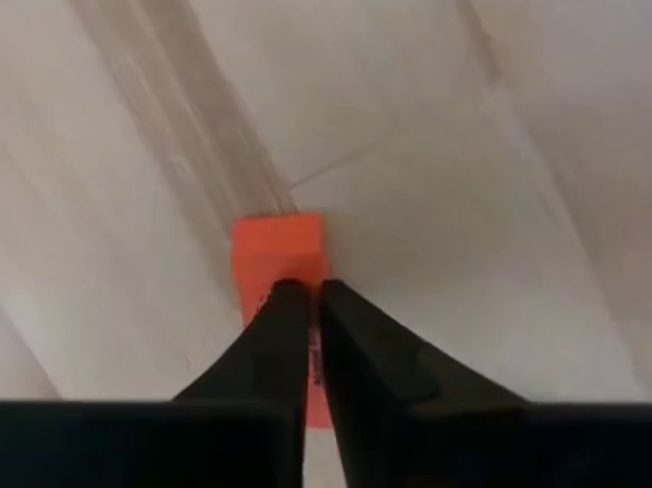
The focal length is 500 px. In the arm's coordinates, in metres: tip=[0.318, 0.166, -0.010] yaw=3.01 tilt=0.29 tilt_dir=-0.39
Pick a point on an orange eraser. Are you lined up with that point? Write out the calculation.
Orange eraser: pixel (281, 247)
Spot straight below the gripper: (310, 293)
Error right in the picture ≈ -0.006 m
Error up in the picture ≈ 0.012 m
Picture right, in the arm's axes = (cos(yaw), sin(yaw)) = (cos(3.01), sin(3.01)) = (-0.991, 0.131)
Picture up, in the arm's axes = (-sin(yaw), cos(yaw)) = (-0.131, -0.991)
Move = error right × picture right + error up × picture up = -0.006 × (-0.991, 0.131) + 0.012 × (-0.131, -0.991) = (0.004, -0.013) m
New position = tip + move = (0.318, 0.166) + (0.004, -0.013) = (0.322, 0.153) m
Distance to move = √(0.004² + (-0.013)²) = 0.014 m
Lined up (within 0.02 m)? 0.014 < 0.02, so yes
